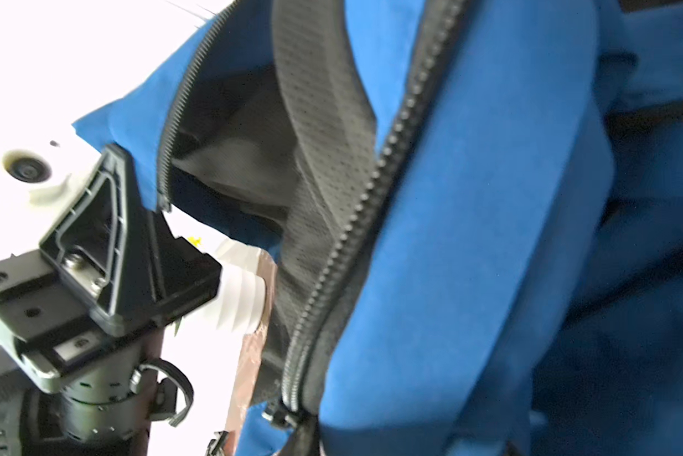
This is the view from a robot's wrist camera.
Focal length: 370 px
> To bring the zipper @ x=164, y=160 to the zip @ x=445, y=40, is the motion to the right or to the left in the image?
Right.
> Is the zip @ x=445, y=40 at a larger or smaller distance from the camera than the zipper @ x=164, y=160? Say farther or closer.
Closer.
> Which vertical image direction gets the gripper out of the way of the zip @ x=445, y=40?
Down.
